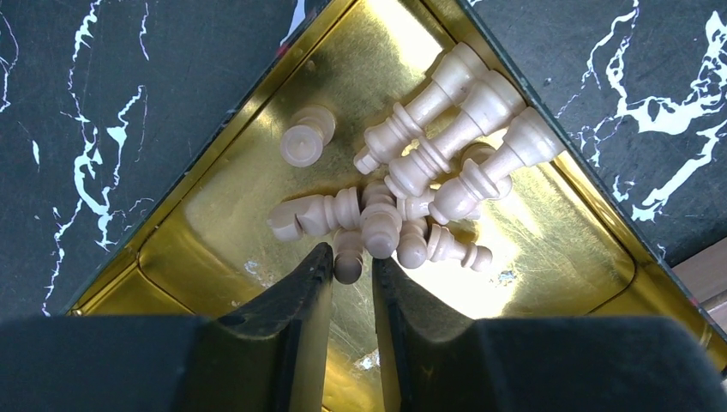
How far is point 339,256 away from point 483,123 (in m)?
0.07

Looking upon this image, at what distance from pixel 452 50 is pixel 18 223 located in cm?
20.7

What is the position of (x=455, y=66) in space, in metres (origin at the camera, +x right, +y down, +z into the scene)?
(0.032, -0.046, 0.118)

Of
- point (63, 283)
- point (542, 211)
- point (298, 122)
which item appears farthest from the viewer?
point (63, 283)

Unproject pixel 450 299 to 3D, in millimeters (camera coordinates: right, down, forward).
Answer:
(44, 42, 174)

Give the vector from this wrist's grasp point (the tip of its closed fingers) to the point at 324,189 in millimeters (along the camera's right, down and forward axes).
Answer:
(-11, -26, 5)

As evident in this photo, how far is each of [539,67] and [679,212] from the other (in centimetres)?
9.0

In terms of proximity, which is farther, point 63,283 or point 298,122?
point 63,283

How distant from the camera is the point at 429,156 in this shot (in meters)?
0.12

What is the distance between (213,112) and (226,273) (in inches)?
2.89

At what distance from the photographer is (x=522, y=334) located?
3.2 cm

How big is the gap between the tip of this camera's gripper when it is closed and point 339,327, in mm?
53

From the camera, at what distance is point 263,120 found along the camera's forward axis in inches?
5.69

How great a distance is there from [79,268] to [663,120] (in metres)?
0.27

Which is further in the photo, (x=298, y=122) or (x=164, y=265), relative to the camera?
(x=164, y=265)

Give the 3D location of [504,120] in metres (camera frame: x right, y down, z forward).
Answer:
(0.043, -0.026, 0.108)

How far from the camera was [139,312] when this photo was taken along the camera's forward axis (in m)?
0.17

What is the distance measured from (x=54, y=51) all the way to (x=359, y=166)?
0.13 m

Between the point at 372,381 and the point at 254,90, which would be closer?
the point at 254,90

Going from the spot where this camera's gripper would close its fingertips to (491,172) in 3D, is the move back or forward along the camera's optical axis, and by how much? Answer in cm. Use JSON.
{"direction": "back", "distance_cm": 4.0}

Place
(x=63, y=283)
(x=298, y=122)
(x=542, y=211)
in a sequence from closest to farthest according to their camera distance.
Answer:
(x=298, y=122) → (x=542, y=211) → (x=63, y=283)

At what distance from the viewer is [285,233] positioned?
0.14 m

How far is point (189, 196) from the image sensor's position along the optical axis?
0.521ft

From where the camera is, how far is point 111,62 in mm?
142

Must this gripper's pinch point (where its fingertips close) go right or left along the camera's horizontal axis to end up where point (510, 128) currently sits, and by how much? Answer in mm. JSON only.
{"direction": "right", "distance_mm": 46}

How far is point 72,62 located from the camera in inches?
5.61

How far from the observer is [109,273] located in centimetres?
16.5
